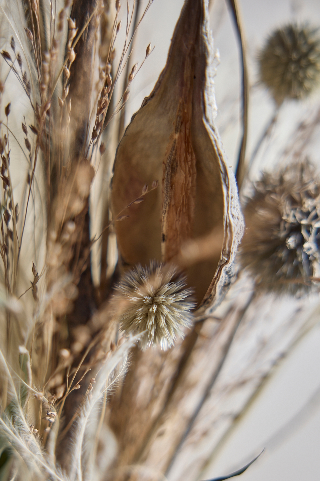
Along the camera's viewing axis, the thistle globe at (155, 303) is 8 centimeters out.
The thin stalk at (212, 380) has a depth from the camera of 12 centimeters.
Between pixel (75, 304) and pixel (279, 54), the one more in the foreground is pixel (75, 304).
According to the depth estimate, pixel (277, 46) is 12 centimeters from the camera.
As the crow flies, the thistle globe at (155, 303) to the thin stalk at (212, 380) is 6 centimeters.
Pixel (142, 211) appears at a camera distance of 10 centimeters.
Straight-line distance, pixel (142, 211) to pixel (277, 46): 9 centimeters.
